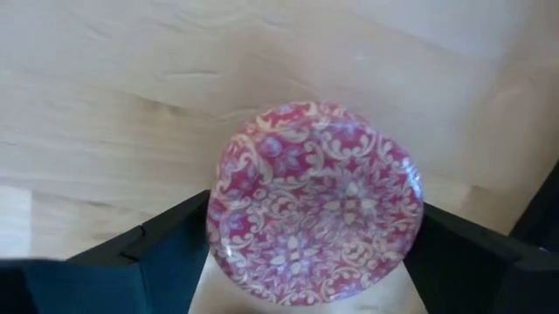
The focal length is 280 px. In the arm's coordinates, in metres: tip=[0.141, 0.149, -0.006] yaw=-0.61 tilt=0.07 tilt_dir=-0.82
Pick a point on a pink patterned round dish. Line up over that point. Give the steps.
Pink patterned round dish: at (317, 228)
Where the gripper would land: (305, 203)
Gap right in the picture ~ -0.002 m
Gap up in the picture ~ 0.008 m (as if seen from straight overhead; perspective puts the point's pixel below the landing spot)
Picture right, in the arm's axes = (cos(yaw), sin(yaw)) = (cos(-0.61), sin(-0.61)) = (0.820, -0.573)
Picture up, in the arm's axes = (-sin(yaw), cos(yaw)) = (0.573, 0.820)
Move = gap right * picture right + gap up * picture up = -0.002 * (0.820, -0.573) + 0.008 * (0.573, 0.820) = (0.003, 0.008) m
Target = tip + move = (0.141, 0.149) + (0.003, 0.008) = (0.144, 0.157) m
Length of the move = sqrt(0.003**2 + 0.008**2) = 0.009 m
Lined up to begin with (within 0.02 m)? 0.009 < 0.02, so yes
